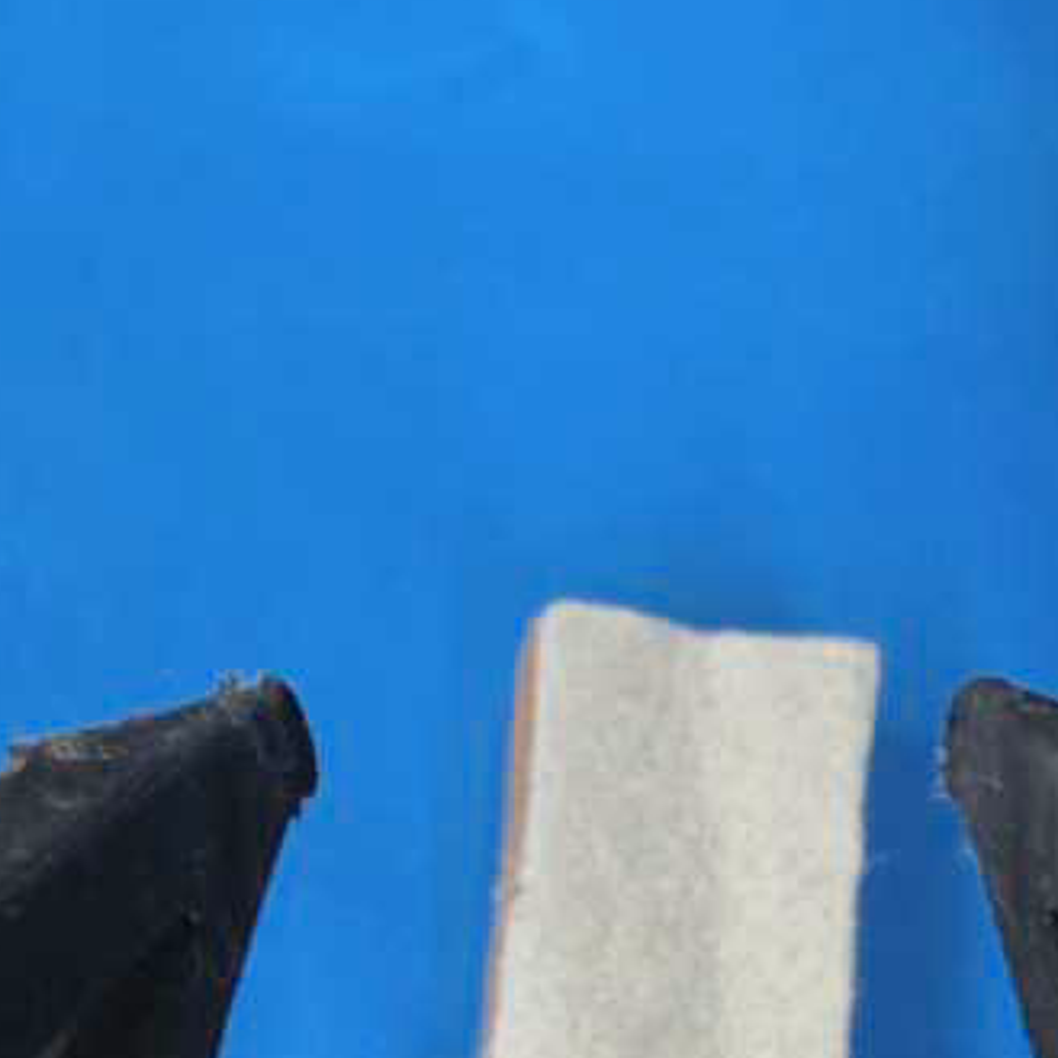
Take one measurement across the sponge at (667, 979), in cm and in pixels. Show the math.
Actual span ≈ 5.4 cm
Opposite edges: (493, 958), (850, 1003)
Span in pixels = sqrt((850 - 493)^2 + (1003 - 958)^2) = 360 px
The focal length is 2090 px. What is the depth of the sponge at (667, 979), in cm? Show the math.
Distance = focal length * actual span / span in pixels = 2090 * 5.4 / 360 = 31.4 cm
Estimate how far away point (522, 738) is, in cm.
33.0
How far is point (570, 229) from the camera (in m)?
0.388
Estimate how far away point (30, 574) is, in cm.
35.0
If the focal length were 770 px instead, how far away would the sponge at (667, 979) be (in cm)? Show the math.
Distance = focal length * actual span / span in pixels = 770 * 5.4 / 360 = 11.6 cm
